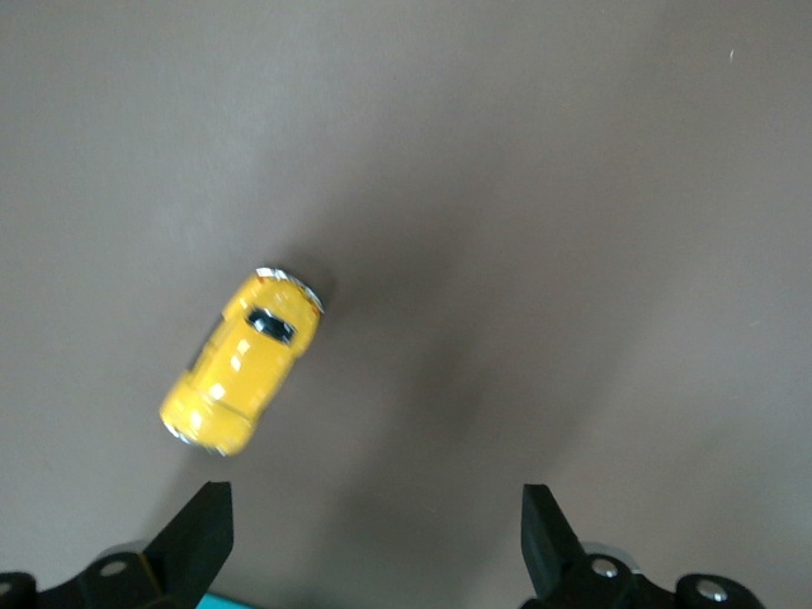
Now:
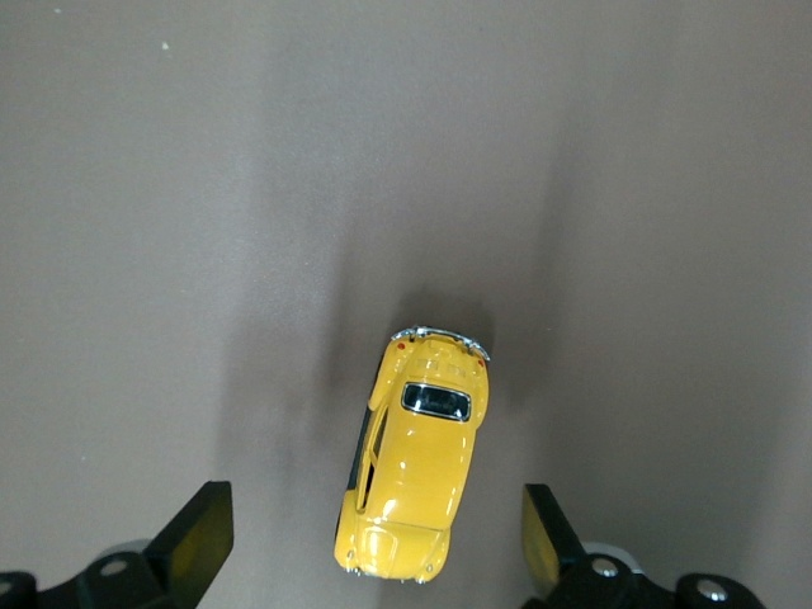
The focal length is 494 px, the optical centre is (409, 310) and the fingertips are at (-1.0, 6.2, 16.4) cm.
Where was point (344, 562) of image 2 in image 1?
[166, 421]
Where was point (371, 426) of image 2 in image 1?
[220, 329]
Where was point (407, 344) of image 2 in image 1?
[265, 280]
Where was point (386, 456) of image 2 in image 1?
[223, 353]
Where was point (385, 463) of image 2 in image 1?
[221, 359]
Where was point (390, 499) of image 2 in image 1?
[216, 384]
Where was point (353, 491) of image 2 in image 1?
[191, 373]
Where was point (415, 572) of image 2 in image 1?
[220, 444]
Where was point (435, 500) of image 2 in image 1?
[248, 396]
